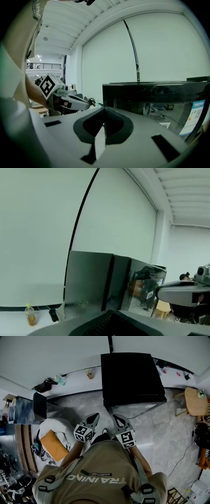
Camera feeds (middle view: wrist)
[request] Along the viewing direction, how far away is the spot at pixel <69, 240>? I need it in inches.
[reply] That's 29.8 in.
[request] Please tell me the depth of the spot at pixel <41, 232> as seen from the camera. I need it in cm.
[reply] That's 61.0 cm.
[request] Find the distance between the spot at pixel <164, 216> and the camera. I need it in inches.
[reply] Close to 70.1 in.
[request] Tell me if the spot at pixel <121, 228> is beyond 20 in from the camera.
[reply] Yes
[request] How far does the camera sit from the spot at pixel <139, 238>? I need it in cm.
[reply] 145.5 cm.
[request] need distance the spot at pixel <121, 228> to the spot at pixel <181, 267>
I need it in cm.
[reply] 233.7 cm or so.
